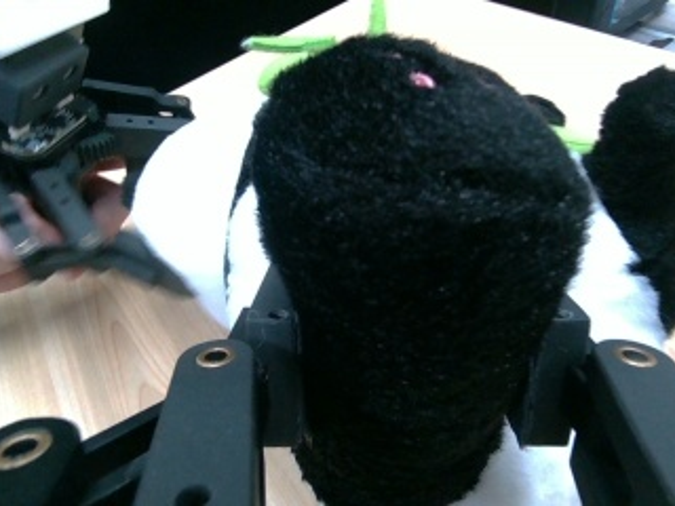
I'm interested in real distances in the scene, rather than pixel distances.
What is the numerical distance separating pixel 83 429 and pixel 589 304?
10.83 inches

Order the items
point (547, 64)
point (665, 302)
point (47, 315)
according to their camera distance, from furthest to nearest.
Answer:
point (547, 64), point (47, 315), point (665, 302)

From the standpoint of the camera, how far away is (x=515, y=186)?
0.05m

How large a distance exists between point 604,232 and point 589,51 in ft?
1.13

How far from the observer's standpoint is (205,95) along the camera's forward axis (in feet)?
1.59

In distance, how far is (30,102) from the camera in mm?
192

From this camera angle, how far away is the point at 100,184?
24.7 cm

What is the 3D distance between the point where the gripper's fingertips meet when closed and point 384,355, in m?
0.05

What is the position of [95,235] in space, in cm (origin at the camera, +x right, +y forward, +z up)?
(-10.0, 19.3, 0.7)

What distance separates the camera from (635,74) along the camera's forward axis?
1.165 ft

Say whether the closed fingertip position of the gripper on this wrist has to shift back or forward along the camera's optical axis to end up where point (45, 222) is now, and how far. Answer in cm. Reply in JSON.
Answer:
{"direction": "forward", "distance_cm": 8.9}

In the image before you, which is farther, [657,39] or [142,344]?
[657,39]

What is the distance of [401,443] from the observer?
72mm

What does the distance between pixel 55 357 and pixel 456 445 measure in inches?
12.17

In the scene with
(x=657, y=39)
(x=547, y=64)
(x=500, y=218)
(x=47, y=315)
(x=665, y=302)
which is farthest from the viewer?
(x=657, y=39)

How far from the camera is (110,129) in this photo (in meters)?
0.23

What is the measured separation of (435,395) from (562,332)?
0.03 metres

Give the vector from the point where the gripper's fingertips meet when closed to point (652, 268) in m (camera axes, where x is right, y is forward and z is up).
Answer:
(0.072, 0.009, 0.004)

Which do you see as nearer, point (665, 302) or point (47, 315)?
point (665, 302)

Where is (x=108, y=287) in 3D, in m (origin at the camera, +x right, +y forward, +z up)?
(-0.164, 0.335, -0.025)

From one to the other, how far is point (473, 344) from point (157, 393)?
0.25 meters

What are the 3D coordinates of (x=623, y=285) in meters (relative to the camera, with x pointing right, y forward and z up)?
(0.068, 0.106, -0.008)

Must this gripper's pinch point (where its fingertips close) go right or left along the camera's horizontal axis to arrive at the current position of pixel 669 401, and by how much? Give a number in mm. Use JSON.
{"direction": "right", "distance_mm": 29}

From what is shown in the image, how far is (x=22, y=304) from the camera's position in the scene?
0.34 metres

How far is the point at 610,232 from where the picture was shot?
0.13 metres

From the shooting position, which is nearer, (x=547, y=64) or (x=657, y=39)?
(x=547, y=64)
